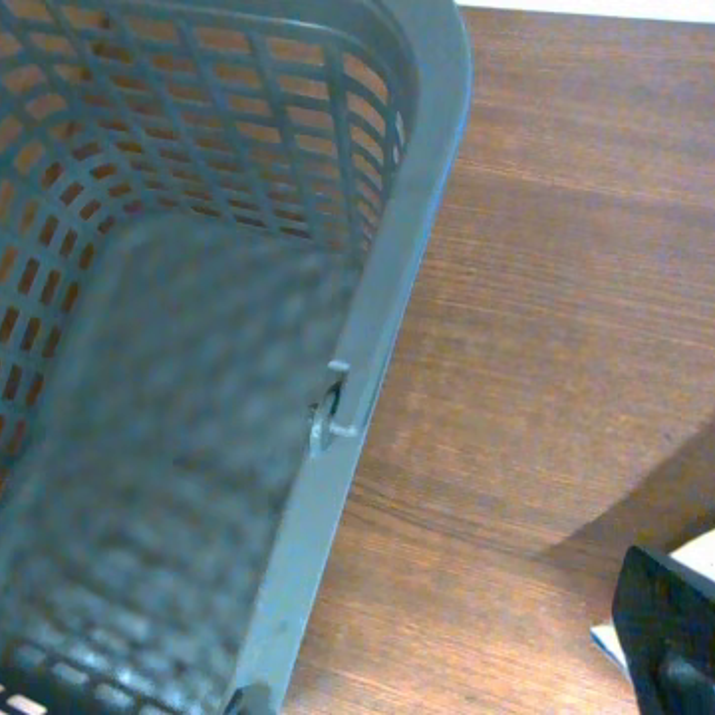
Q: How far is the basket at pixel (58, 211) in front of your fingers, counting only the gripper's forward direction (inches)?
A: 15.1
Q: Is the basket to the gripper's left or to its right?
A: left
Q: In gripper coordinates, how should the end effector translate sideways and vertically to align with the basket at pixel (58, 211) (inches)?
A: left 6.7, down 1.4
